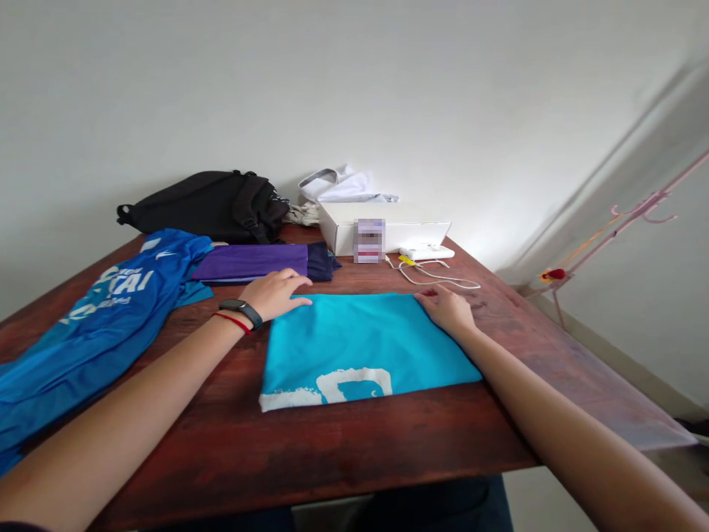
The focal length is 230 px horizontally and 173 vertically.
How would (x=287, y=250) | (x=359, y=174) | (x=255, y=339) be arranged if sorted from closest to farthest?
(x=255, y=339), (x=287, y=250), (x=359, y=174)

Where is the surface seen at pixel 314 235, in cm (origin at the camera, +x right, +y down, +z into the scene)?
(-13.9, -14.0, 78.2)

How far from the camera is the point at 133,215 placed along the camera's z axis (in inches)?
23.21

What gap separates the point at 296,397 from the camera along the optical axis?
0.295m

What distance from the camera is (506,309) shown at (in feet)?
1.673

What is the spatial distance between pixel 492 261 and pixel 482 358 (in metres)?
1.340

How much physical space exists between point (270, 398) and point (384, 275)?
15.40 inches

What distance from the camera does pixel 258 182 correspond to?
0.778 meters

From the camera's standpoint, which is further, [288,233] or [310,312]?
[288,233]

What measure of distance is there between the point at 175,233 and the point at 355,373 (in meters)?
0.593

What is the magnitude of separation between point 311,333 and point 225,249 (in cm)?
36.5

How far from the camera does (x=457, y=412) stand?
312mm

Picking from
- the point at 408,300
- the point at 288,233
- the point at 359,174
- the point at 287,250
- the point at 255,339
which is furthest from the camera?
the point at 359,174

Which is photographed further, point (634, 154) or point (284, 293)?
point (634, 154)

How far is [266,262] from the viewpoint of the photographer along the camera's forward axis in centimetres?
52.3

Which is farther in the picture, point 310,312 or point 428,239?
point 428,239

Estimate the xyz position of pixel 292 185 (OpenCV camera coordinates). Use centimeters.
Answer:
(-26.4, -45.3, 94.8)

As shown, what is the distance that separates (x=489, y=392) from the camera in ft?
1.130

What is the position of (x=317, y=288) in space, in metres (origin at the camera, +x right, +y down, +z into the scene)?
(-0.083, 0.066, 0.506)

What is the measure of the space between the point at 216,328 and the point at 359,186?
0.789 m

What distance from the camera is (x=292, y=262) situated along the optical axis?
54.7 centimetres

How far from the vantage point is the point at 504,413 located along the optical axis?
1.048ft

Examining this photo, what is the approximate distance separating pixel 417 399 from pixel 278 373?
19.9 centimetres
